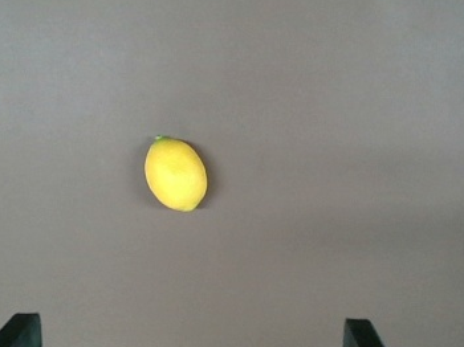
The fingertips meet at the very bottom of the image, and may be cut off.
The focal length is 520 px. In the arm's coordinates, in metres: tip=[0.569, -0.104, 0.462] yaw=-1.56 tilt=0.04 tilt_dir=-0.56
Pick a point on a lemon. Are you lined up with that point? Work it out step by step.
Lemon: at (178, 175)
Spot straight below the gripper: (209, 181)
Gap right in the image ≈ -0.035 m
Gap up in the image ≈ 0.013 m
Image right, in the arm's axes = (cos(yaw), sin(yaw)) = (cos(-1.56), sin(-1.56)) = (0.011, -1.000)
Image up, in the arm's axes = (-sin(yaw), cos(yaw)) = (1.000, 0.011)
Move = gap right · image right + gap up · image up = -0.035 · (0.011, -1.000) + 0.013 · (1.000, 0.011) = (0.013, 0.035) m
New position = tip + move = (0.569, -0.104) + (0.013, 0.035) = (0.582, -0.069) m
Length of the move = √(0.013² + 0.035²) = 0.037 m
Lined up (within 0.02 m)? 0.037 ≥ 0.02, so no
